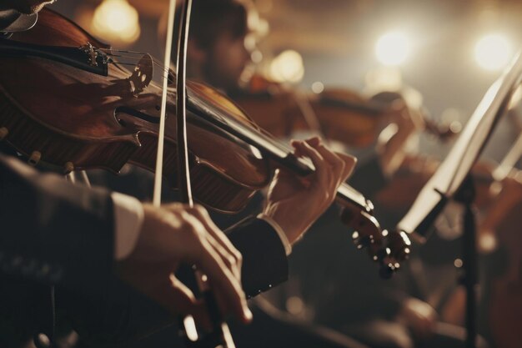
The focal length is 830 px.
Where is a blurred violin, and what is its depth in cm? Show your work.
Position in the image: (323, 112)
Edge pixels: (231, 97), (454, 132)
Size in pixels = sqrt((454 - 231)**2 + (132 - 97)**2) = 226 px
Physical size ~ 47.5 cm
Distance from the camera = focal length * physical size / size in pixels = 830 * 47.5 / 226 = 174.4 cm
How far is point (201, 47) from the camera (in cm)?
145.7
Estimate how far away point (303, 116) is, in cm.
165.8
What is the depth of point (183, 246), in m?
0.605
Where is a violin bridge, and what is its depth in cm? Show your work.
Position in the image: (141, 75)
Edge pixels: (133, 94), (149, 54)
Size in pixels = sqrt((149 - 133)**2 + (94 - 54)**2) = 43 px
Physical size ~ 4.0 cm
Distance from the camera = focal length * physical size / size in pixels = 830 * 4.0 / 43 = 77.2 cm
